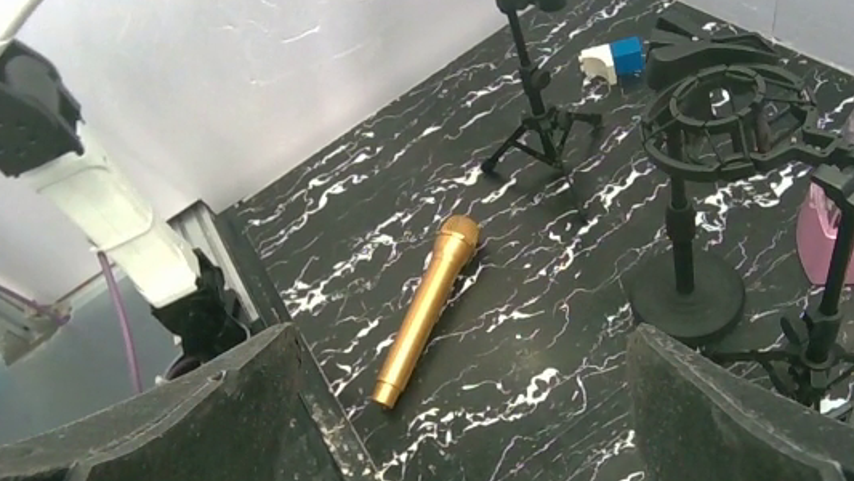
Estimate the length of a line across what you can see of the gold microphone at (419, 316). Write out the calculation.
Real size ≈ 22.9 cm
Edge pixels: (377, 401), (469, 217)
Apparent size = √((469 − 377)² + (401 − 217)²) = 206 px
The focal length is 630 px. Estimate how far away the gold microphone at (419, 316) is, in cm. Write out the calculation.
Distance = focal length × real size / apparent size = 630 × 22.9 / 206 = 70.0 cm
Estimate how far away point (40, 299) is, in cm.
91.9
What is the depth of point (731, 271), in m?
0.62
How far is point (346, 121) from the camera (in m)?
0.98
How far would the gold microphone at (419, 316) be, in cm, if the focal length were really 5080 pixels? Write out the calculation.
Distance = focal length × real size / apparent size = 5080 × 22.9 / 206 = 564.7 cm
